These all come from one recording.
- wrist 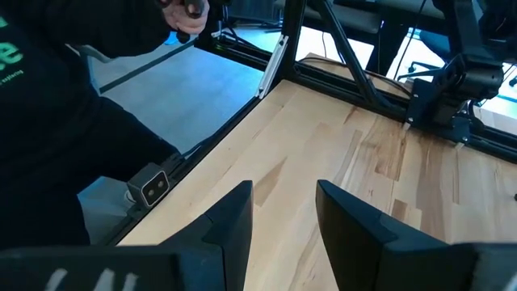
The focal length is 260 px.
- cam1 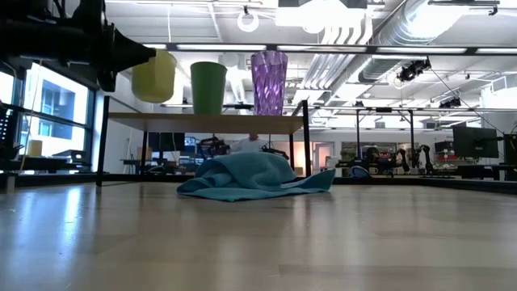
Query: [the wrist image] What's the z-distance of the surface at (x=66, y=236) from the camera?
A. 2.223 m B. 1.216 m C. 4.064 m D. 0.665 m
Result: D
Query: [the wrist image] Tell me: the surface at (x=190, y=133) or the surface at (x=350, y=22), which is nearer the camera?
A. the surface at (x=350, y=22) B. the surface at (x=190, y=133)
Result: A
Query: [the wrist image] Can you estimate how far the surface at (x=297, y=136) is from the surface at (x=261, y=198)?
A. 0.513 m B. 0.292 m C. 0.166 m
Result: C
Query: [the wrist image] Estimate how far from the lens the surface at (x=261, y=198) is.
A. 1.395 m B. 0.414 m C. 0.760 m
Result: B
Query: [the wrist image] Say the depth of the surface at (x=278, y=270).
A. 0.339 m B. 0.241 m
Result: A
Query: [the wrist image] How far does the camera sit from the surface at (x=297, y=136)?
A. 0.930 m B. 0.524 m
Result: B
